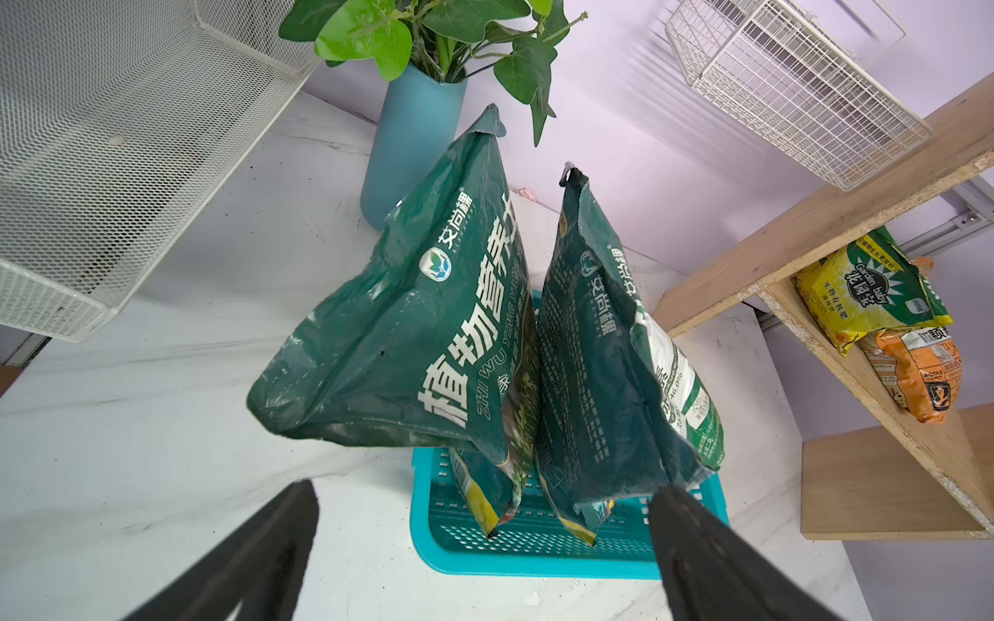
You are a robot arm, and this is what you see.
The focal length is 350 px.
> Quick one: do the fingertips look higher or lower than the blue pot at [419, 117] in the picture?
Lower.
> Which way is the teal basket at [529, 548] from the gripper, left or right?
Right.
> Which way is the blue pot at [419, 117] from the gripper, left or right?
Left.
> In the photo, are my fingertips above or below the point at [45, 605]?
Above.
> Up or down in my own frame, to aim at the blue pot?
Up.
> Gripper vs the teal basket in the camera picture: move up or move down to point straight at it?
Down.
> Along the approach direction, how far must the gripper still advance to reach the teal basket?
About 11.4 cm.
